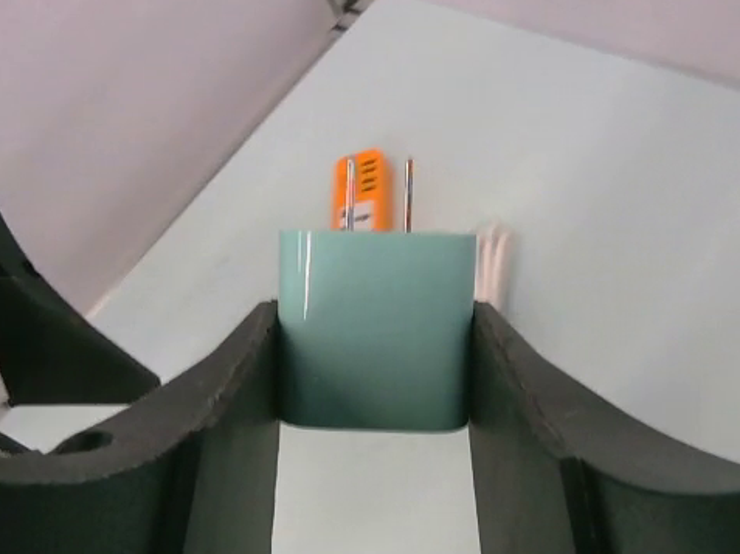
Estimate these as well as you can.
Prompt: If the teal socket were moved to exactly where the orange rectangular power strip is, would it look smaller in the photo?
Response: yes

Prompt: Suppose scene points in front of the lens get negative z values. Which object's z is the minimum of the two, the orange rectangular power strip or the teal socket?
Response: the orange rectangular power strip

